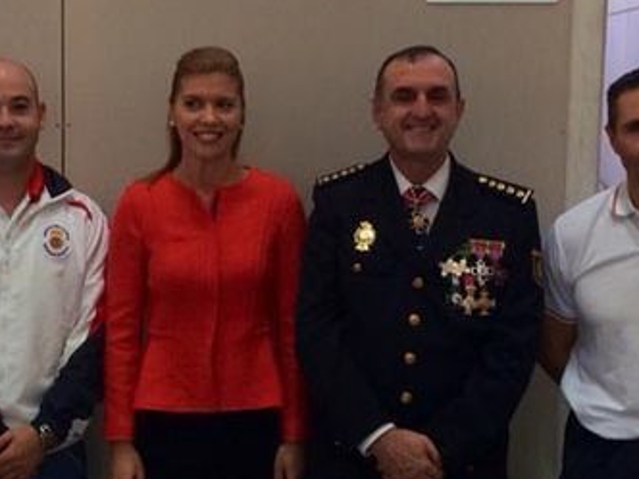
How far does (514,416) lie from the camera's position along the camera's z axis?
2.96m

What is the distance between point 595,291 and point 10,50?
1512 mm

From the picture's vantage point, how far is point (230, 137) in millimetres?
2562

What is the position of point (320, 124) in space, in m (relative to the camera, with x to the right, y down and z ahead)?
(0.00, -0.29, 2.92)

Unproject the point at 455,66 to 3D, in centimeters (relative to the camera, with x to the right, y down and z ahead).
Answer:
(33, -42, 287)

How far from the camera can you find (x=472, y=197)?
8.59 feet

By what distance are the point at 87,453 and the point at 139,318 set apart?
52 centimetres

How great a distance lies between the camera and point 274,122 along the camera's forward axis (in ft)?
9.57

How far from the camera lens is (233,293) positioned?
2555 millimetres

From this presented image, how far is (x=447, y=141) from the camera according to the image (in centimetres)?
262

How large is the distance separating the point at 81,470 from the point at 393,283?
84 centimetres

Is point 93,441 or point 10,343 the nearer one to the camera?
point 10,343

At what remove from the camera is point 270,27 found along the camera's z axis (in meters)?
2.88

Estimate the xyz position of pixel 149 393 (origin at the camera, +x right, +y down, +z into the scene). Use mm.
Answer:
(-377, 341, 2565)

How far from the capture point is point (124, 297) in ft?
8.46

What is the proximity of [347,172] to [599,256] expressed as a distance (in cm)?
58

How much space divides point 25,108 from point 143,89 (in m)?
0.44

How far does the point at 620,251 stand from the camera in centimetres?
249

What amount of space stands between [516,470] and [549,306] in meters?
0.52
